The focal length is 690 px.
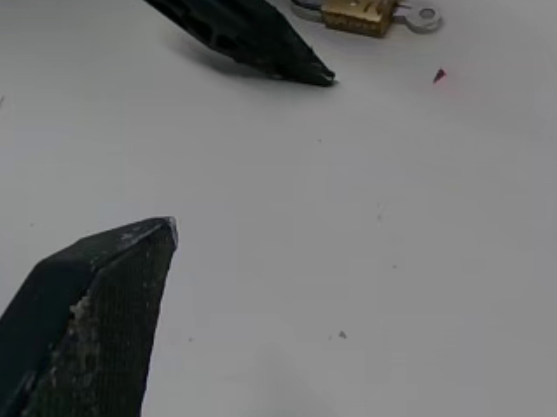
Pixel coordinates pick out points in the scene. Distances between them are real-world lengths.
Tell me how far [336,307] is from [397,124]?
67 mm

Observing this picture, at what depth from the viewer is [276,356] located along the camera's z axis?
172 mm

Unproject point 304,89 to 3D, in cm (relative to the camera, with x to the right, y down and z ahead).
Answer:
(0.9, -4.0, 23.1)

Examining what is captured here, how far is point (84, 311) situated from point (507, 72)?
18.4 cm

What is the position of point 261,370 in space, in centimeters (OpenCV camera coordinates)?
(-0.4, 3.9, 17.0)

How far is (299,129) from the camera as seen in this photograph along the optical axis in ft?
0.72

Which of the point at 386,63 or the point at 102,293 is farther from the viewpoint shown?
the point at 386,63

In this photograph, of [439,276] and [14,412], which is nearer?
[14,412]

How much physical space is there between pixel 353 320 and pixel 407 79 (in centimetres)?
9.0

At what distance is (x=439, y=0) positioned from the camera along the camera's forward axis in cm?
24.8

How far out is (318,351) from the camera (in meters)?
0.17

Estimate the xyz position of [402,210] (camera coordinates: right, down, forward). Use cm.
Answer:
(3.6, 0.1, 19.5)

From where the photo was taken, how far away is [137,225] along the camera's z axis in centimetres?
9.9

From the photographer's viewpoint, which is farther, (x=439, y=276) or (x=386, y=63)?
(x=386, y=63)

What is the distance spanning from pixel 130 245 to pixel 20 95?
19.0 cm

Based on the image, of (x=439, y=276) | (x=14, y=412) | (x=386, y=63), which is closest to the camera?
(x=14, y=412)

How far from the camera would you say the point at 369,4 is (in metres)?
0.24

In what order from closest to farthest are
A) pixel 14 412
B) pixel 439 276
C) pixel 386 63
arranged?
1. pixel 14 412
2. pixel 439 276
3. pixel 386 63

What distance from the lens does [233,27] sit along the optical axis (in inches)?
8.71

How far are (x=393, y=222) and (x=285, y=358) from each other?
0.05 meters

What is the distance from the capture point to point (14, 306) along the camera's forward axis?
73 mm

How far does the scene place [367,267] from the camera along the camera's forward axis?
186 millimetres

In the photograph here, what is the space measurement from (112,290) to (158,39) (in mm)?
195
